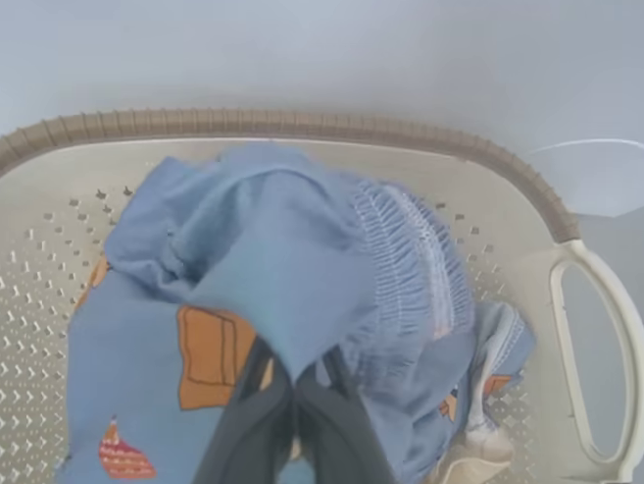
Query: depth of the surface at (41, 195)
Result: 20.7 cm
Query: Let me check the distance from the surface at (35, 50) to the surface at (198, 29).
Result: 6.9 cm
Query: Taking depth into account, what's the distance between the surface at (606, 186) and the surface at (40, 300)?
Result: 36.2 cm
